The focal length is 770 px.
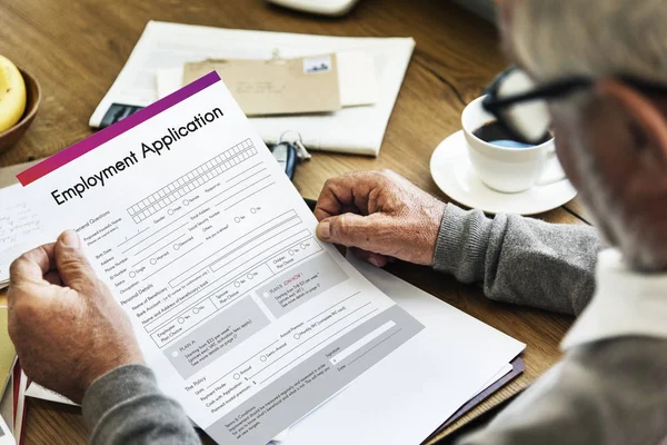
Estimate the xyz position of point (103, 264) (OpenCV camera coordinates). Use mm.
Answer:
(-251, 46, 840)

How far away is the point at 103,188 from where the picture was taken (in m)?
0.86

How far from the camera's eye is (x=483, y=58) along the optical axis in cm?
126

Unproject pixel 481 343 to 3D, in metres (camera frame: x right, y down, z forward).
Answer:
(0.17, 0.14, 0.86)

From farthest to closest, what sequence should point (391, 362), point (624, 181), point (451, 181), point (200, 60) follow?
point (200, 60)
point (451, 181)
point (391, 362)
point (624, 181)

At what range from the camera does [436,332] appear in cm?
87

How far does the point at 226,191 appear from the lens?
0.91 metres

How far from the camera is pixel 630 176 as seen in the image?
0.52 m

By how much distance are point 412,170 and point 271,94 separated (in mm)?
260

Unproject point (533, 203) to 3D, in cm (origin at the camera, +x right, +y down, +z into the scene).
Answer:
(26, -3, 101)

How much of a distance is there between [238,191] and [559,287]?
0.39 metres

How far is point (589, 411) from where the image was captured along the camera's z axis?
0.56 m

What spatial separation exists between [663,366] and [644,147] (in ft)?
0.52

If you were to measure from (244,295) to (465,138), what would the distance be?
371 mm

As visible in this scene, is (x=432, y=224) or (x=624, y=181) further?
(x=432, y=224)

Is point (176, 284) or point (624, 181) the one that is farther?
point (176, 284)

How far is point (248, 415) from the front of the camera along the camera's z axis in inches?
31.4

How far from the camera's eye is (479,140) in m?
0.96

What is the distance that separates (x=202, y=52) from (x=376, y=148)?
0.37m

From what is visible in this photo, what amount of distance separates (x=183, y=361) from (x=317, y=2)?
0.75m

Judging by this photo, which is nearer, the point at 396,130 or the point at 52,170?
the point at 52,170

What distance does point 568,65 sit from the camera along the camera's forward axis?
509 millimetres

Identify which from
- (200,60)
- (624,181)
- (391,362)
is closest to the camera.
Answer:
(624,181)
